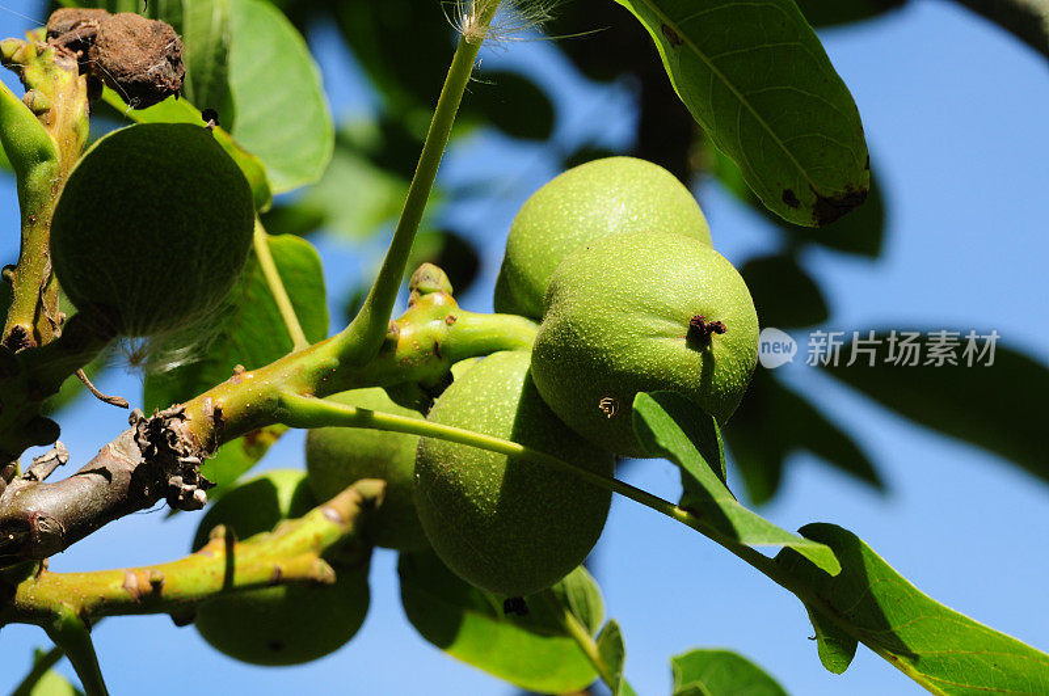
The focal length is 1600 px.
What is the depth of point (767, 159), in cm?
30.7
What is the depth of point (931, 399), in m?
0.47
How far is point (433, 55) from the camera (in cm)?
52.1
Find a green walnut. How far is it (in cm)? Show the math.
Pixel: (505, 490)
Opposite edges: (479, 362), (531, 593)
Span in the image = sqrt((531 - 479)^2 + (593 - 362)^2) = 237 px
True span: about 4.6 cm
Distance from the camera = focal length * true span / span in the image = 1600 * 4.6 / 237 = 31.1 cm
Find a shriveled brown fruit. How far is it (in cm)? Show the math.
Pixel: (138, 59)
Opposite edges: (98, 26), (177, 92)
Span in the image = sqrt((177 - 98)^2 + (92 - 26)^2) = 103 px
True span: about 2.0 cm
Distance from the camera = focal length * true span / span in the image = 1600 * 2.0 / 103 = 31.1 cm
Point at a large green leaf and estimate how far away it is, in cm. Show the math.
Pixel: (249, 346)
Opposite edges: (205, 475), (304, 241)
Span in the image = sqrt((304 - 205)^2 + (475 - 241)^2) = 254 px
True span: about 6.1 cm
Distance from the camera = focal length * true span / span in the image = 1600 * 6.1 / 254 = 38.4 cm
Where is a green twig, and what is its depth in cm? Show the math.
Pixel: (501, 446)
Opposite edges: (286, 393), (921, 682)
Span in the image = sqrt((921 - 286)^2 + (682 - 393)^2) = 698 px
True span: about 13.1 cm
Distance from the camera = focal length * true span / span in the image = 1600 * 13.1 / 698 = 30.0 cm
